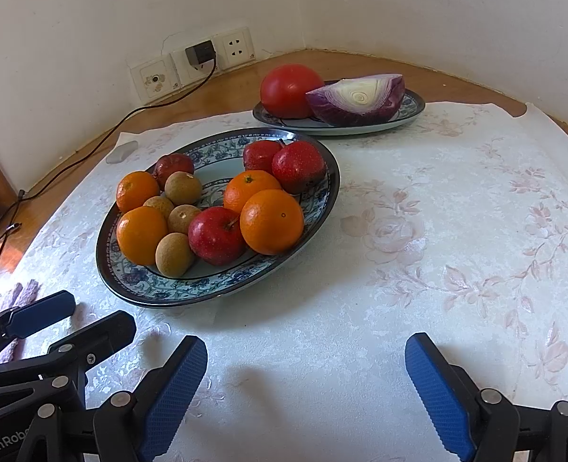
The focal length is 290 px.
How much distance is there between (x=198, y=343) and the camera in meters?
0.104

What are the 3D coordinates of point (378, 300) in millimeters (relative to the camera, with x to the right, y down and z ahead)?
(45, 33, 131)

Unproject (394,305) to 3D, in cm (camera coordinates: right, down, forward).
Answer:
(5.2, 3.4, 12.7)

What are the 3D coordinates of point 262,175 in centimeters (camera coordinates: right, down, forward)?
(-1.2, -3.2, 16.5)

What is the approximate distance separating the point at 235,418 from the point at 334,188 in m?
0.130

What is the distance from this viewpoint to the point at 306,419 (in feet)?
0.323

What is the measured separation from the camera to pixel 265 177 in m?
0.164

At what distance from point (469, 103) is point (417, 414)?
36.2 centimetres

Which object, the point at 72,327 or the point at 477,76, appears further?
the point at 477,76

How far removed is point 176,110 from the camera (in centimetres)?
43.9

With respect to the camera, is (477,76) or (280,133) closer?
(280,133)

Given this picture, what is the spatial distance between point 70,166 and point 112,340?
0.452 metres

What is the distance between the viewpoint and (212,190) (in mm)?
216

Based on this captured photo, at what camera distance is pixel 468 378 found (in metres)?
0.070

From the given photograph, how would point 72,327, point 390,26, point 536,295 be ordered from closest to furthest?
point 536,295 < point 72,327 < point 390,26

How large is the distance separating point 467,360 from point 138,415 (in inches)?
4.96

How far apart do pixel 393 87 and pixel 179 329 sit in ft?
0.717

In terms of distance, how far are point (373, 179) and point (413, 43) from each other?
1.325ft

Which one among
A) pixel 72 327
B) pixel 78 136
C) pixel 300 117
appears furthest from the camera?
pixel 78 136

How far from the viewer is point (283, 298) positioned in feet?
0.467

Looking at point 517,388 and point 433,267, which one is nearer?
point 517,388

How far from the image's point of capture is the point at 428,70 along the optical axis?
407mm

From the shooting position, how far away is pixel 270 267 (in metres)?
0.132
